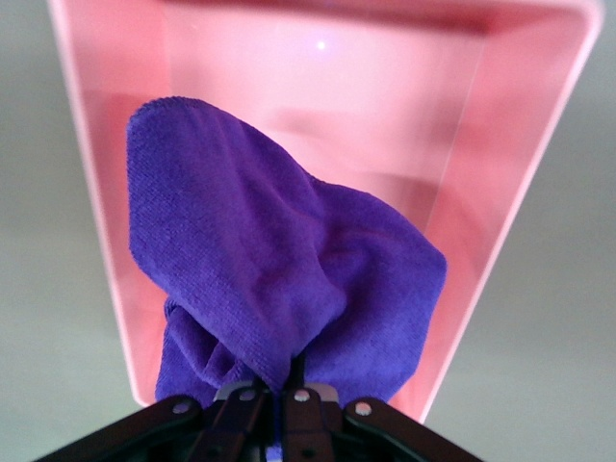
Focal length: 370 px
### distance camera the spot at [461, 383]
Measure in m.
0.436

### distance camera the spot at [232, 85]
Measure in m.
0.274

### distance camera the spot at [203, 432]
Measure in m.
0.094

### distance camera the spot at [436, 369]
Measure in m.
0.302

### distance camera the spot at [415, 197]
Measure in m.
0.316

### distance camera the spot at [270, 181]
Measure in m.
0.162

